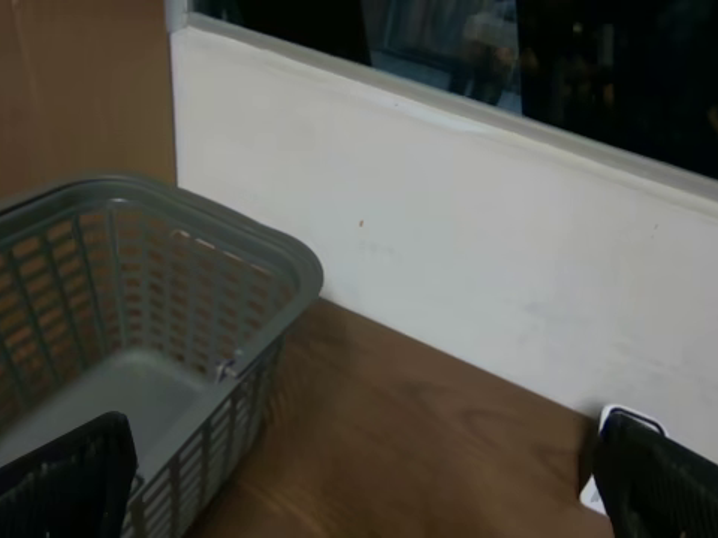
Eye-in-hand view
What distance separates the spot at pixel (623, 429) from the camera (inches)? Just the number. 3.3
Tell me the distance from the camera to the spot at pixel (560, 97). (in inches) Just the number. 23.3
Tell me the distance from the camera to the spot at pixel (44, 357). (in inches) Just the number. 21.4
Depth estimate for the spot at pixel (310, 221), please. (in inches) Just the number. 30.5
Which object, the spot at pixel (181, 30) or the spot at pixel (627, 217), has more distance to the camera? spot at pixel (181, 30)
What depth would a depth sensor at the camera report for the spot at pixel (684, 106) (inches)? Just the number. 21.5
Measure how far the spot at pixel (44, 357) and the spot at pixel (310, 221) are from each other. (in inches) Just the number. 15.8
